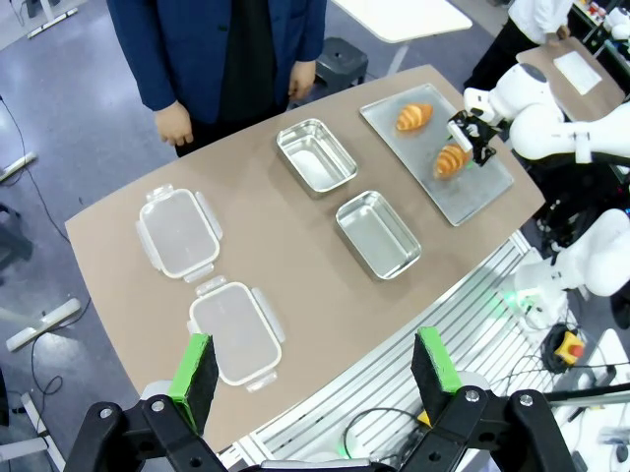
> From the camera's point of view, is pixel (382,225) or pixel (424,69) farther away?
Pixel (424,69)
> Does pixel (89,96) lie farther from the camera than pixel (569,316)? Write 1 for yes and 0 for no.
1
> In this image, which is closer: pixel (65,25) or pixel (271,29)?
Pixel (271,29)
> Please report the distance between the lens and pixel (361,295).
Approx. 29.4 in
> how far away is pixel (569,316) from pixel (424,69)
Approx. 38.7 in
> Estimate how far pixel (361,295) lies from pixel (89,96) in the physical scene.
Approx. 84.3 in
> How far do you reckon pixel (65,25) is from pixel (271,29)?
Approx. 108.2 in
